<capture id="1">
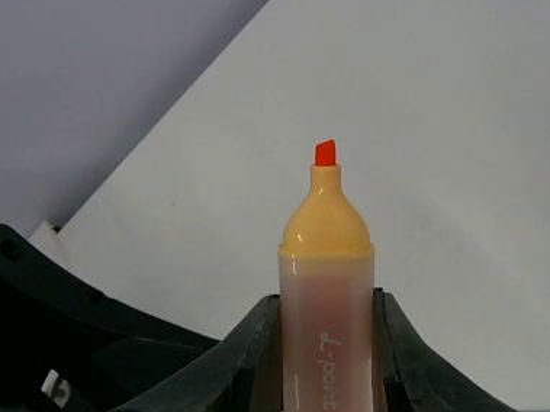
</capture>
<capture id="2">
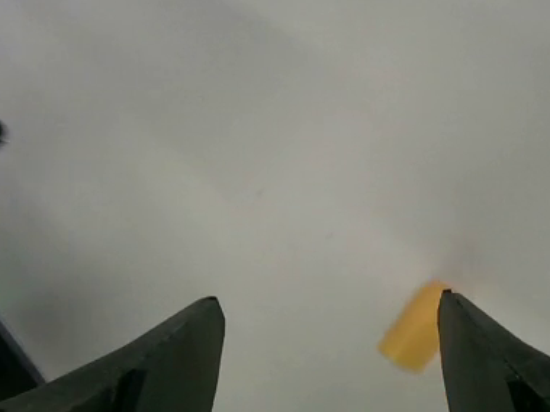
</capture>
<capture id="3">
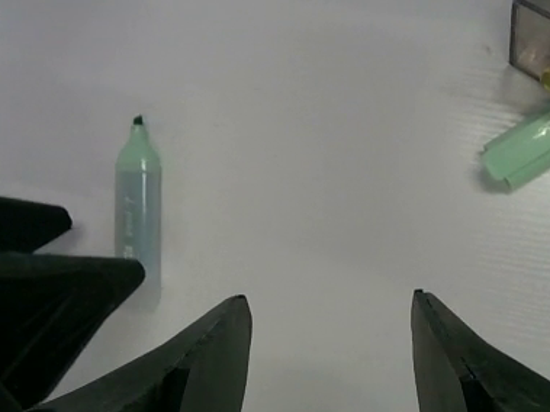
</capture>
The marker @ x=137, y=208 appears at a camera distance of 31.6cm.
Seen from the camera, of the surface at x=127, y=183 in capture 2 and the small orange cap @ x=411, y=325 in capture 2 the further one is the surface at x=127, y=183 in capture 2.
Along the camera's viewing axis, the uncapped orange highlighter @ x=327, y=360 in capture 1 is 13.9cm out.
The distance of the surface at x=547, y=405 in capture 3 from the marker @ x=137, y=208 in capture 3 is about 26.8cm.
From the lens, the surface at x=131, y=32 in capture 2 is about 43.0cm away.
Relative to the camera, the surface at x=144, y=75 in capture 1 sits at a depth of 61.7cm.
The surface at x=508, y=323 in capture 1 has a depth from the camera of 32.4cm.
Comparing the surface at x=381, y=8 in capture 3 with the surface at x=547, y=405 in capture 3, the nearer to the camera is the surface at x=547, y=405 in capture 3.
